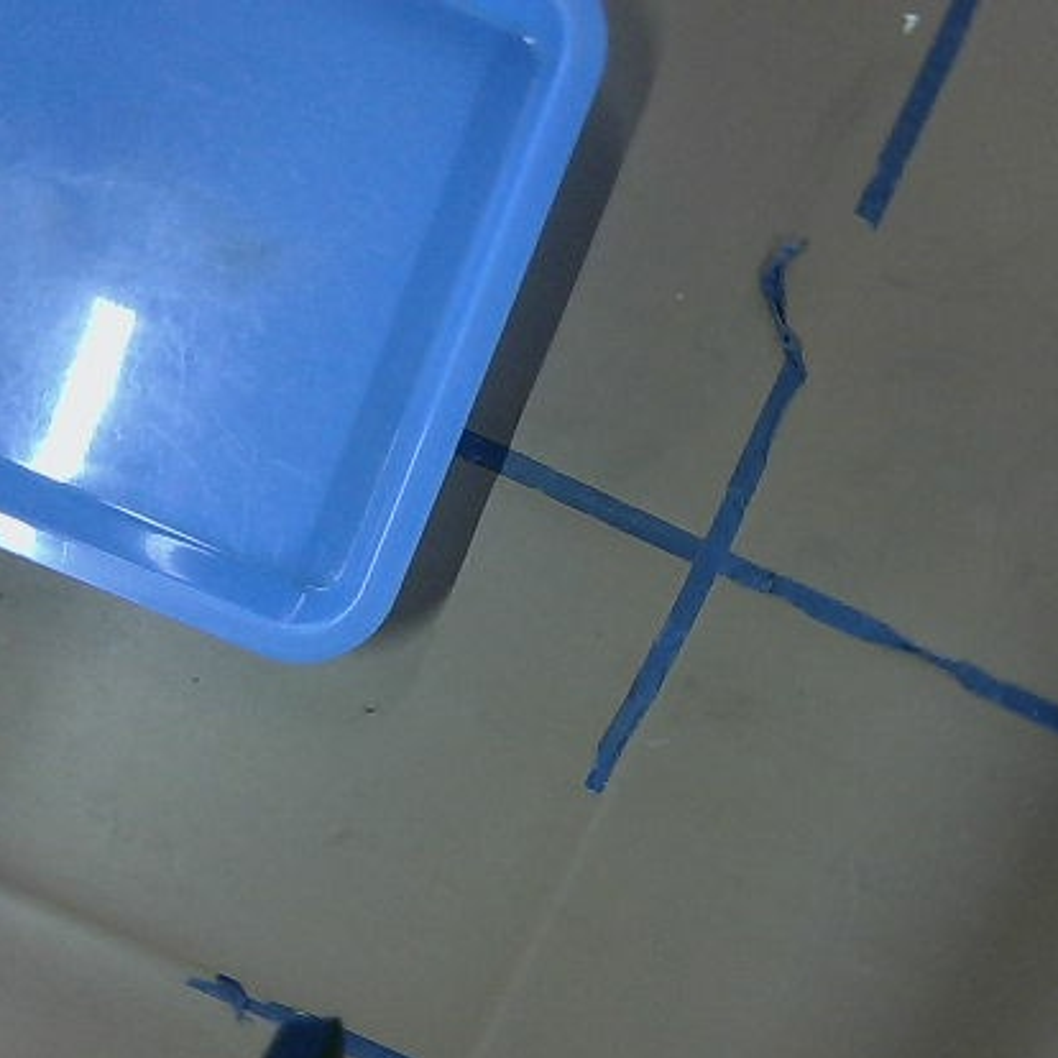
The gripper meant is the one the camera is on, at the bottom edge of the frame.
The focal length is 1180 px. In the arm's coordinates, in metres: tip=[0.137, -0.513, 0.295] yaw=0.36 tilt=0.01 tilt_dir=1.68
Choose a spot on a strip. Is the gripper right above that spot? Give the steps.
Strip: pixel (946, 49)
Going straight down, the gripper lands at: (646, 698)
Error right in the picture ≈ 0.111 m
Error up in the picture ≈ 0.236 m
Picture right, in the arm's axes = (cos(yaw), sin(yaw)) = (cos(0.36), sin(0.36)) = (0.936, 0.352)
Picture up, in the arm's axes = (-sin(yaw), cos(yaw)) = (-0.352, 0.936)
Move = error right × picture right + error up × picture up = 0.111 × (0.936, 0.352) + 0.236 × (-0.352, 0.936) = (0.021, 0.260) m
New position = tip + move = (0.137, -0.513) + (0.021, 0.260) = (0.158, -0.253) m
Length of the move = √(0.021² + 0.260²) = 0.261 m
Lined up (within 0.02 m)? 0.261 ≥ 0.02, so no
